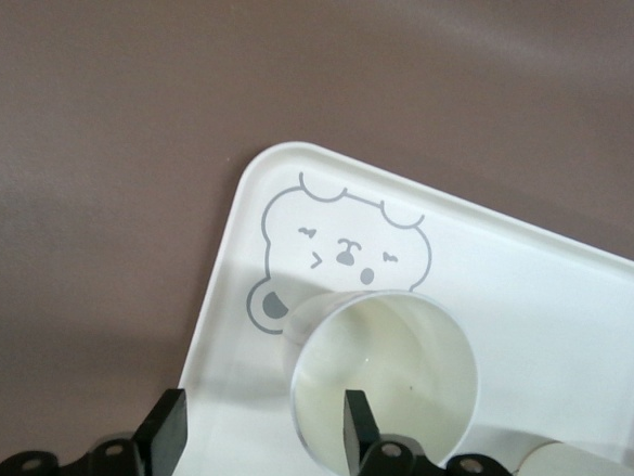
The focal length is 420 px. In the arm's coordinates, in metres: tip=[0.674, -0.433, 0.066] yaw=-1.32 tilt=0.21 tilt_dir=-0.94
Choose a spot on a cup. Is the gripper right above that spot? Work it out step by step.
Cup: at (391, 346)
Going straight down, the gripper lands at: (248, 378)
Error right in the image ≈ 0.075 m
Error up in the image ≈ 0.018 m
Image right, in the arm's axes = (cos(yaw), sin(yaw)) = (cos(-1.32), sin(-1.32)) = (0.248, -0.969)
Image up, in the arm's axes = (-sin(yaw), cos(yaw)) = (0.969, 0.248)
Move = error right × image right + error up × image up = 0.075 × (0.248, -0.969) + 0.018 × (0.969, 0.248) = (0.036, -0.068) m
New position = tip + move = (0.674, -0.433) + (0.036, -0.068) = (0.710, -0.501) m
Distance to move = √(0.036² + (-0.068)²) = 0.077 m
Lined up (within 0.02 m)? 0.077 ≥ 0.02, so no
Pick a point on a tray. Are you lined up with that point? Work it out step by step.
Tray: at (322, 221)
Going straight down, the gripper lands at: (248, 378)
Error right in the image ≈ 0.042 m
Error up in the image ≈ 0.085 m
Image right, in the arm's axes = (cos(yaw), sin(yaw)) = (cos(-1.32), sin(-1.32)) = (0.248, -0.969)
Image up, in the arm's axes = (-sin(yaw), cos(yaw)) = (0.969, 0.248)
Move = error right × image right + error up × image up = 0.042 × (0.248, -0.969) + 0.085 × (0.969, 0.248) = (0.093, -0.020) m
New position = tip + move = (0.674, -0.433) + (0.093, -0.020) = (0.767, -0.453) m
Distance to move = √(0.093² + (-0.020)²) = 0.095 m
Lined up (within 0.02 m)? 0.095 ≥ 0.02, so no
